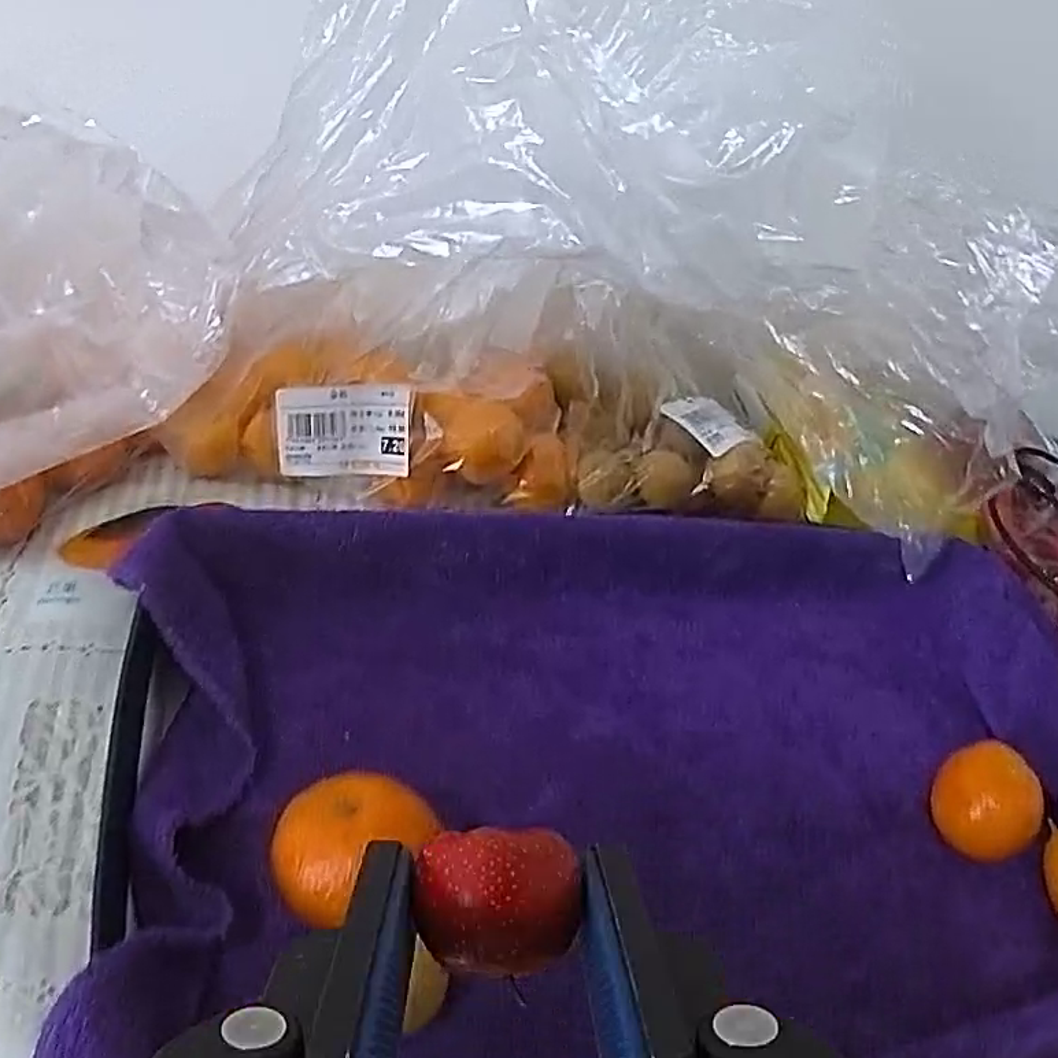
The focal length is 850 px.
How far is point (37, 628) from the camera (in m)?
0.26
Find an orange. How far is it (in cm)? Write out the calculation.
Position in the image: (321, 836)
Edges: (281, 893), (400, 782)
Span in pixels = √((400 − 281)² + (893 − 782)²) = 163 px
Actual span ≈ 3.9 cm
Distance = focal length × actual span ÷ span in pixels = 850 × 3.9 ÷ 163 = 20.3 cm
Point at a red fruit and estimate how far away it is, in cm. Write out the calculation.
Position in the image: (496, 903)
Edges: (497, 829), (497, 975)
Span in pixels = 975 − 829 = 146 px
Actual span ≈ 2.0 cm
Distance = focal length × actual span ÷ span in pixels = 850 × 2.0 ÷ 146 = 11.6 cm
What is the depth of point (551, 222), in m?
0.16
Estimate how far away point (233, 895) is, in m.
0.20
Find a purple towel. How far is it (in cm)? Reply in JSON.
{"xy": [740, 706], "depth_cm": 28.4}
